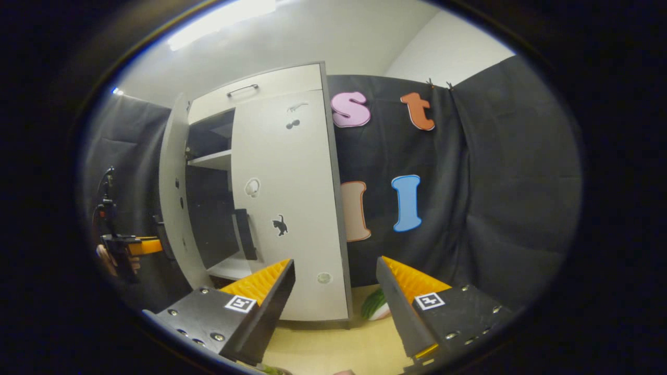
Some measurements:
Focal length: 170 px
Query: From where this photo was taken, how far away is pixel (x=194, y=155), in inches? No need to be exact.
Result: 17 in.
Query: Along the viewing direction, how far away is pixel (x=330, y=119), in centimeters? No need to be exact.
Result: 38 cm.
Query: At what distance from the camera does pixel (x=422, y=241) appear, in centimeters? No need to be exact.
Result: 77 cm.
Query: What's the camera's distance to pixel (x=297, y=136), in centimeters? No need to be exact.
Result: 38 cm.
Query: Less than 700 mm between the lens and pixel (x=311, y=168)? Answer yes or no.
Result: Yes.
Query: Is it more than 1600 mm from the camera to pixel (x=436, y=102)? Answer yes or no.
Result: No.
